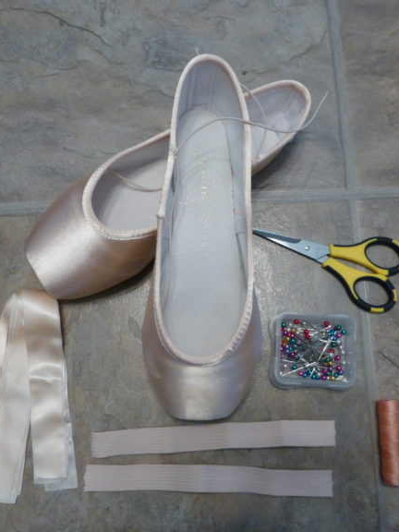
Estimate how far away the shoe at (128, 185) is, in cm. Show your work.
Edges: (38, 280), (306, 86)
Actual span across the view ≈ 24.5 cm
Span in pixels = sqrt((306 - 38)^2 + (280 - 86)^2) = 331 px
Focal length ≈ 490 px
Distance = focal length * actual span / span in pixels = 490 * 24.5 / 331 = 36.3 cm
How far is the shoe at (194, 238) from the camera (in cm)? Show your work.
Edges: (201, 54), (201, 422)
Actual span across the view ≈ 24.3 cm
Span in pixels = 422 - 54 = 368 px
Distance = focal length * actual span / span in pixels = 490 * 24.3 / 368 = 32.4 cm
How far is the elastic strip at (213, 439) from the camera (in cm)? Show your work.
Edges: (90, 443), (335, 431)
Actual span across the view ≈ 17.7 cm
Span in pixels = sqrt((335 - 90)^2 + (443 - 431)^2) = 245 px
Distance = focal length * actual span / span in pixels = 490 * 17.7 / 245 = 35.4 cm
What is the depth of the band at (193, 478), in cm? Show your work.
Edges: (83, 475), (333, 482)
Actual span across the view ≈ 17.8 cm
Span in pixels = sqrt((333 - 83)^2 + (482 - 475)^2) = 250 px
Distance = focal length * actual span / span in pixels = 490 * 17.8 / 250 = 34.9 cm
